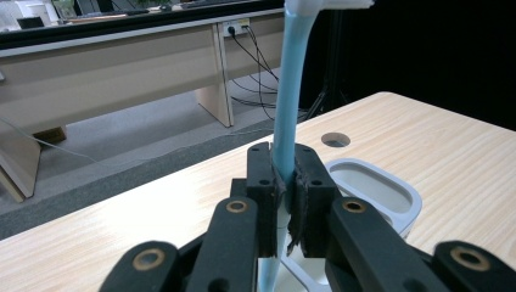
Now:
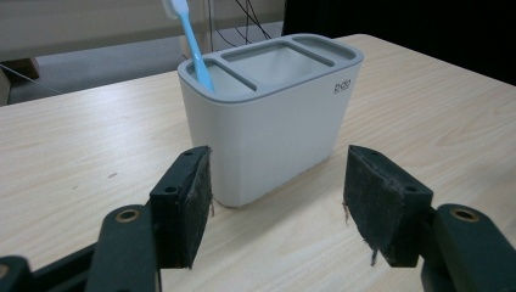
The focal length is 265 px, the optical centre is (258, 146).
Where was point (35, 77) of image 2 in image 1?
[63, 139]
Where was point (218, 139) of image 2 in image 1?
out of view
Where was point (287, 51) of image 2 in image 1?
hidden
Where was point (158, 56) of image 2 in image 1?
[176, 107]
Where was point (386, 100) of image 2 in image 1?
[431, 186]
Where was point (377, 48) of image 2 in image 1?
[405, 109]
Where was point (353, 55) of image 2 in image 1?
[409, 193]
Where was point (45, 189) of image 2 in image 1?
out of view
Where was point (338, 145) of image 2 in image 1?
hidden
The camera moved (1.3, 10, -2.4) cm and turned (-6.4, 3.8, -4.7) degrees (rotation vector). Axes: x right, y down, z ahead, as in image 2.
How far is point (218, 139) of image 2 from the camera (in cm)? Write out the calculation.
Match in image 1: out of view, so can't triangulate
Depth by eye ≈ 18.1 cm
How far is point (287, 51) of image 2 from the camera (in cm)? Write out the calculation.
Match in image 1: hidden, so can't triangulate
Depth by eye ≈ 24.9 cm
